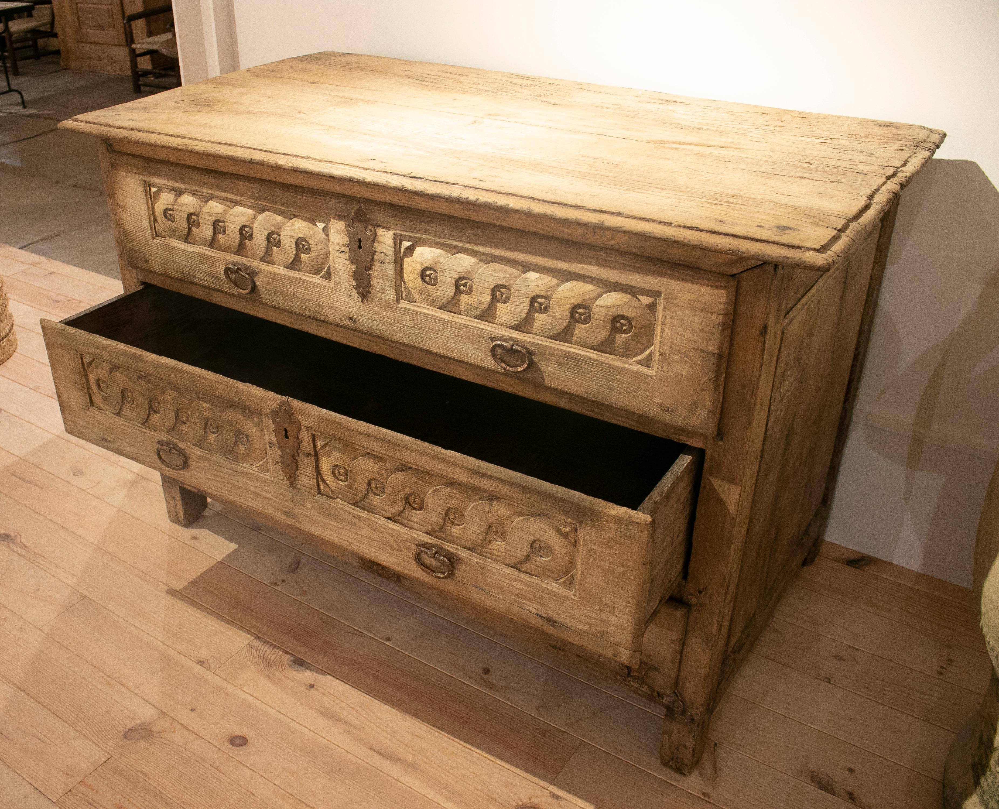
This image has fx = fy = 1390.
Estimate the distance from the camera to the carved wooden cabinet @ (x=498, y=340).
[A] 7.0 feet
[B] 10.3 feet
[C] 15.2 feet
[A] 7.0 feet
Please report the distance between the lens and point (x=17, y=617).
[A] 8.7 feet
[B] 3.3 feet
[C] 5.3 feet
[A] 8.7 feet
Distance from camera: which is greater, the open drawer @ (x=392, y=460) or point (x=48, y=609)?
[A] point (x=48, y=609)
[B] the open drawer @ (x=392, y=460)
[A] point (x=48, y=609)
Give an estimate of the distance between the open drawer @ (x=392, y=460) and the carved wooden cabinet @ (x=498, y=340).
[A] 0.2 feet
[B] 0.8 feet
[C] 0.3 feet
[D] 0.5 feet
[B] 0.8 feet
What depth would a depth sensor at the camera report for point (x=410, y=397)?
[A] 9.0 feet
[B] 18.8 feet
[A] 9.0 feet
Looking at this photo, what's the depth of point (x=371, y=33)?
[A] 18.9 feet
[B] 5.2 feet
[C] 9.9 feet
[C] 9.9 feet
